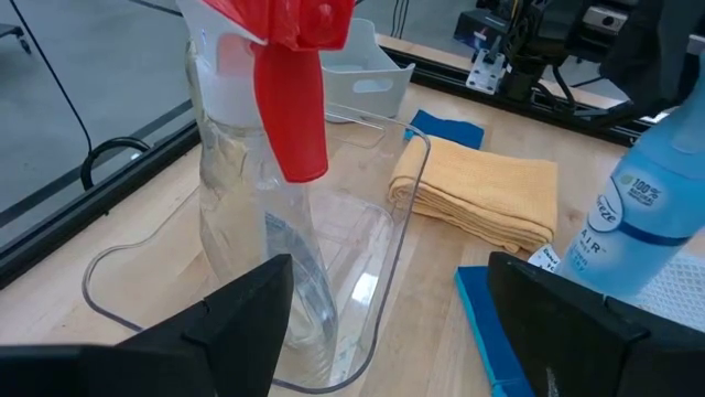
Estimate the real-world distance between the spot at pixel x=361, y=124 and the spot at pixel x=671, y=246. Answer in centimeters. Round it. about 38 cm
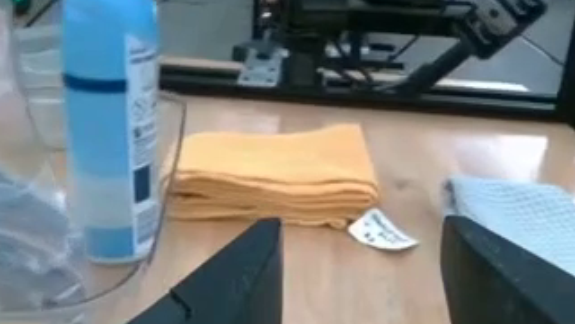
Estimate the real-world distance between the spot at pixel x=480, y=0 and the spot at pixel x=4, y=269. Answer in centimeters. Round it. about 30 cm
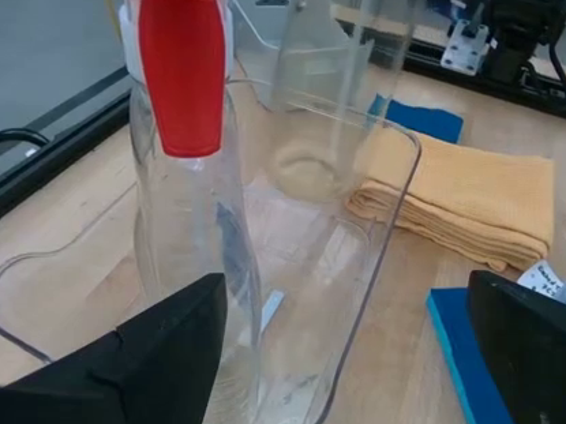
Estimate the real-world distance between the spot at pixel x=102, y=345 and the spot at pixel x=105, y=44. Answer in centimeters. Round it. about 262 cm
